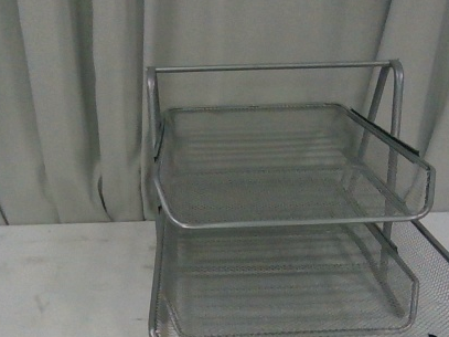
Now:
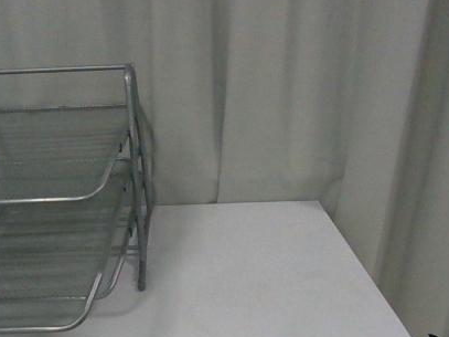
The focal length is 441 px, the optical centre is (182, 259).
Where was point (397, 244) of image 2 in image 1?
hidden
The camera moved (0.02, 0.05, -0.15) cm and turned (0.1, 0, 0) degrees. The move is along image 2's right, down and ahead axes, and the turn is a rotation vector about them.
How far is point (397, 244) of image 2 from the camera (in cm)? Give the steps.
Match in image 1: hidden, so can't triangulate
Depth by eye ≈ 77.5 cm
